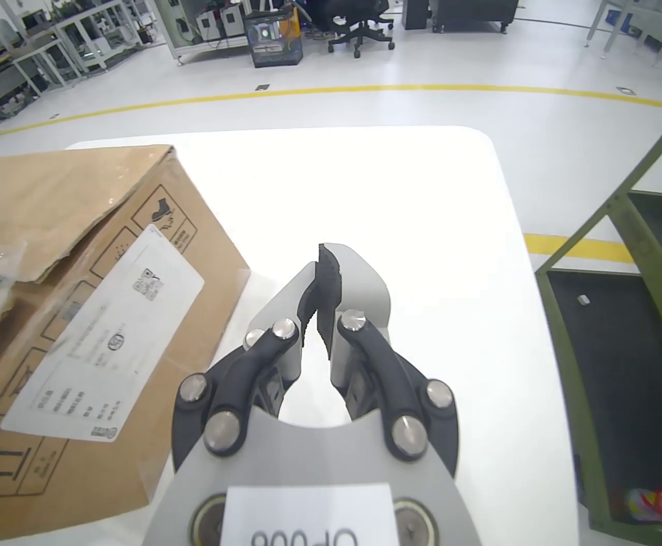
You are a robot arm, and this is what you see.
### the depth at the white label seen at <104, 336>?
A: 6 in
B: 4 in
A

### Camera-to-box seen at <77, 207> range?
A: 4 in
B: 13 in
C: 6 in
D: 9 in
C

### Calculate the distance from the box seen at <77, 207> to the white label seen at <104, 336>.
A: 3 in
B: 2 in
A

